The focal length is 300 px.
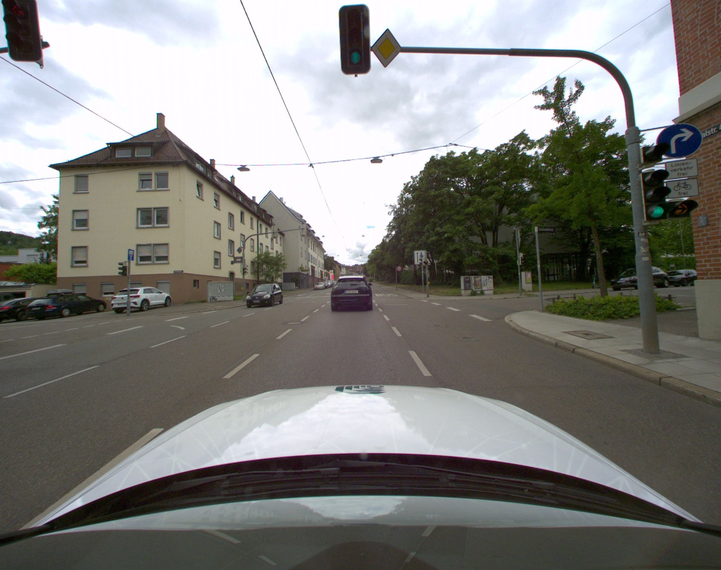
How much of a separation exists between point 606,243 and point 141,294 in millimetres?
41951

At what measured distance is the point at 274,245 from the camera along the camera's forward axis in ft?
159

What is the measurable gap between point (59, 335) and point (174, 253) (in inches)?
567

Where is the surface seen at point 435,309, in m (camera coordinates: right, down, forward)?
(3.31, 1.04, 13.38)

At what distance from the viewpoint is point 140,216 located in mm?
23606

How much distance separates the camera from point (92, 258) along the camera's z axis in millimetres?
23010

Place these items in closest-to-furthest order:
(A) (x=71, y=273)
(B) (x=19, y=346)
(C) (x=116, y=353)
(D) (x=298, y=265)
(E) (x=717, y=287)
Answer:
1. (E) (x=717, y=287)
2. (C) (x=116, y=353)
3. (B) (x=19, y=346)
4. (A) (x=71, y=273)
5. (D) (x=298, y=265)

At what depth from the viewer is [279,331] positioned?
856cm

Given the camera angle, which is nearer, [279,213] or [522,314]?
[522,314]

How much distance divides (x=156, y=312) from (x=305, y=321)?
12297mm

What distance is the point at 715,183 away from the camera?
5.33 meters

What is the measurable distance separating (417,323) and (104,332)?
1074 cm

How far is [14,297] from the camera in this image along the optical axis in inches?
875

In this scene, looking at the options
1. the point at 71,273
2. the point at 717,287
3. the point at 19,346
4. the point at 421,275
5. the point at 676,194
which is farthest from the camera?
the point at 421,275

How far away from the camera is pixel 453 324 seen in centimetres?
913

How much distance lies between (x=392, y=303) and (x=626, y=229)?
87.3 feet

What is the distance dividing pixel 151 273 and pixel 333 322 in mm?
20190

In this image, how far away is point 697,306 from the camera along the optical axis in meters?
5.74

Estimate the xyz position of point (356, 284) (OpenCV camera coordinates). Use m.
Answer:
(-0.18, -0.03, 13.47)

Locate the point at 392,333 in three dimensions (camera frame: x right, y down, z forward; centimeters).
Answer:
(83, 126, 791)

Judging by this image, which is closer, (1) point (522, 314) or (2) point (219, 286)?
(1) point (522, 314)

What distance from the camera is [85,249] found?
23.0 metres

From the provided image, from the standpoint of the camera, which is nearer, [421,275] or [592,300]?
[592,300]
